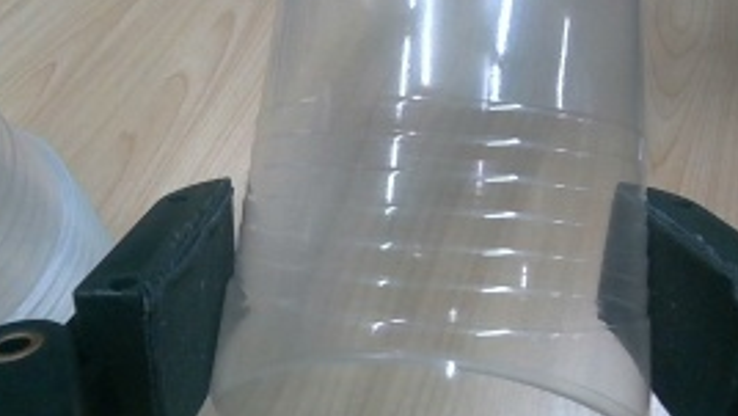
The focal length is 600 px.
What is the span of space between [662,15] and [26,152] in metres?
0.313

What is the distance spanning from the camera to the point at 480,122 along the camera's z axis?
7.0 cm

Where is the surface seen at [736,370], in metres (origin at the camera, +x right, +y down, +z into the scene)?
(0.041, 0.018, 0.067)

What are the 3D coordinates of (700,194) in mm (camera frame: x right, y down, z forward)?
(141, -6, 254)

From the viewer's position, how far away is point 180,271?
77mm

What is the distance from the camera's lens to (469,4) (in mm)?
74

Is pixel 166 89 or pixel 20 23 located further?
pixel 20 23

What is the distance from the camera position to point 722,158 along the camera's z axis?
265mm

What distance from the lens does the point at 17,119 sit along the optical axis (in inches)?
10.86

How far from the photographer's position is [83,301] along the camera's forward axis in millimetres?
69

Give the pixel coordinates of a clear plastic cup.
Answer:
[444, 150]

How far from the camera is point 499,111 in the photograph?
0.071m

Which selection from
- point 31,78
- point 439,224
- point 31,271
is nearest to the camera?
point 439,224

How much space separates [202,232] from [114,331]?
2.0 cm

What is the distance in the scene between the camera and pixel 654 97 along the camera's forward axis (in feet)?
0.937

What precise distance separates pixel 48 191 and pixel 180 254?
0.244 ft

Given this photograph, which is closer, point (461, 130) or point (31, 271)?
point (461, 130)
